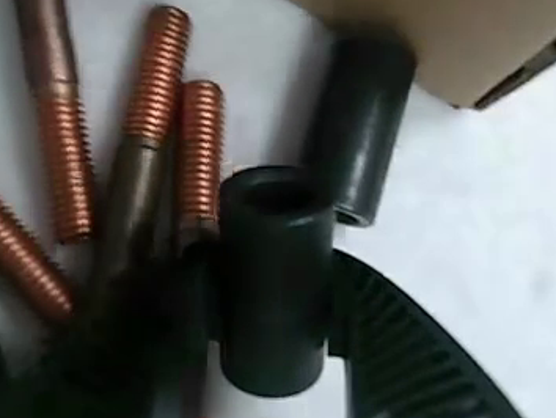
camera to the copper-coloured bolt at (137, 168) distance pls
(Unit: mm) ~133 mm
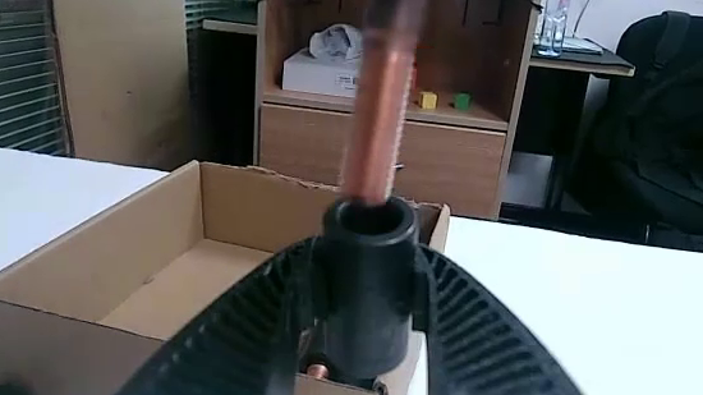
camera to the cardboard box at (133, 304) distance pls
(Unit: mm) ~273 mm
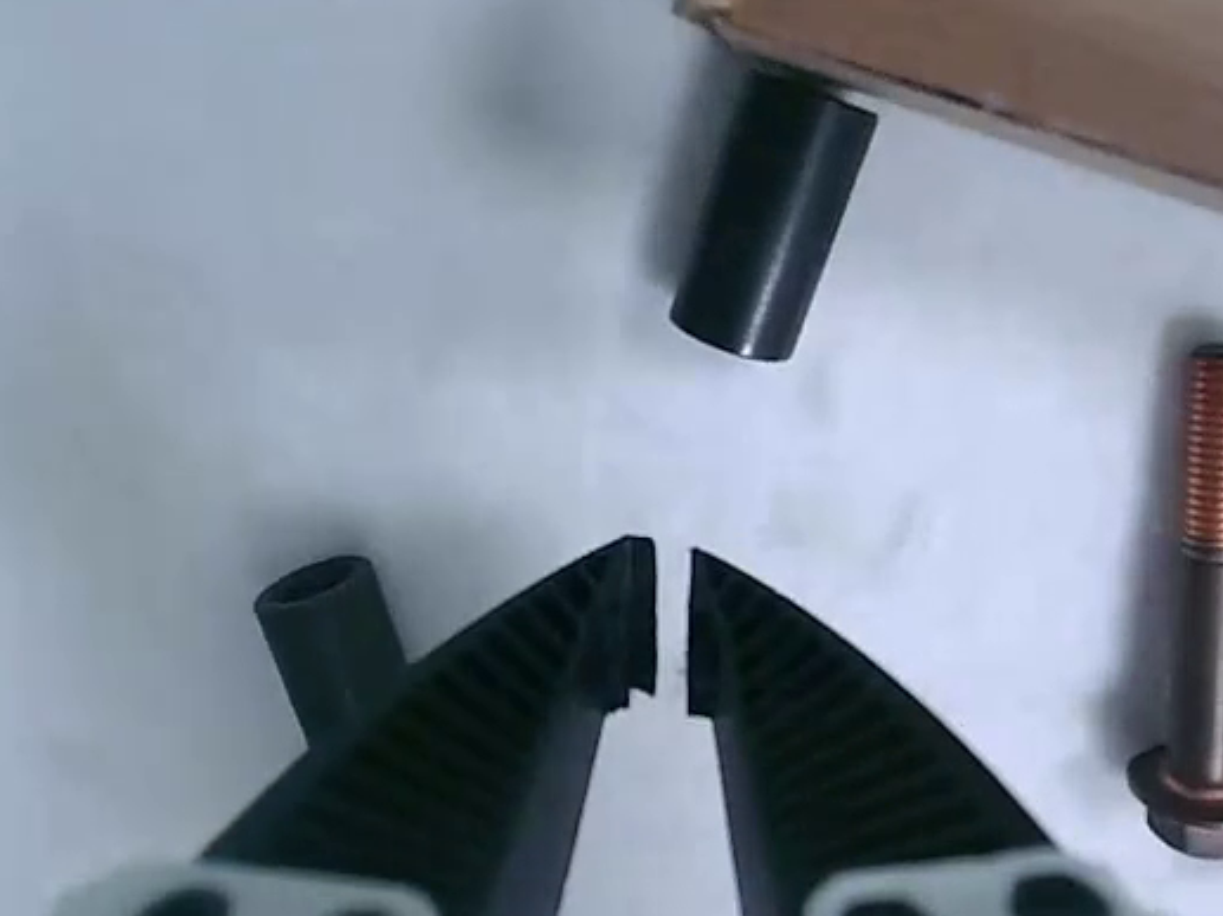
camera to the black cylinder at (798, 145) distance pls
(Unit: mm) ~139 mm
